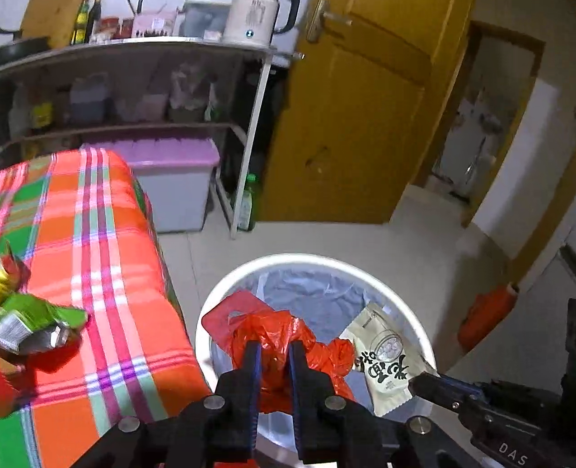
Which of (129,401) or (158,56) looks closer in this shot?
(129,401)

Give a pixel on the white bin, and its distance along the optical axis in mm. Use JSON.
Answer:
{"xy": [312, 261], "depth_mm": 335}

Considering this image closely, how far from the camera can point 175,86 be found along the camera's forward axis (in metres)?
0.860

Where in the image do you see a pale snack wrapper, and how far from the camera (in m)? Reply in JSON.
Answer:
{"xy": [383, 367], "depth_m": 0.181}

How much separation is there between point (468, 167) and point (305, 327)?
3640mm

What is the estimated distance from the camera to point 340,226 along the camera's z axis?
1.417 meters

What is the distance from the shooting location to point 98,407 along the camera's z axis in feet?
0.338

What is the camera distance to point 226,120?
1.086 metres

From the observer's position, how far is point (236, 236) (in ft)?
3.677

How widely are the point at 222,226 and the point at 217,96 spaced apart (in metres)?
0.551

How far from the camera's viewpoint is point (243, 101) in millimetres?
1074

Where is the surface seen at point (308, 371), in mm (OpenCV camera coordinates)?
(8, 49, 91)

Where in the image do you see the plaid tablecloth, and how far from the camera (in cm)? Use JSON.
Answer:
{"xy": [98, 241], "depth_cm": 20.5}

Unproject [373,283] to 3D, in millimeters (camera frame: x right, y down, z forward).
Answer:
(106, 58, 327)

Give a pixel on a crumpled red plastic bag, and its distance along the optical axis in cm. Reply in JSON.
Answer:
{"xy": [280, 343], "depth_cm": 11.8}

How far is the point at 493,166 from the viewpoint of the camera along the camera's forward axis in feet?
5.959

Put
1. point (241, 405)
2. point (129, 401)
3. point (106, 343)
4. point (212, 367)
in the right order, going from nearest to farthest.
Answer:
1. point (241, 405)
2. point (129, 401)
3. point (106, 343)
4. point (212, 367)

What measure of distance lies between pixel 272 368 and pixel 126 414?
0.088 m

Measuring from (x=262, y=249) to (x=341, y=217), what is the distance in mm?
510

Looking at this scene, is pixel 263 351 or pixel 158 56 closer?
pixel 263 351

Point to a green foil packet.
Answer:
(32,325)

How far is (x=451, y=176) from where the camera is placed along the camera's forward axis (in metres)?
2.804
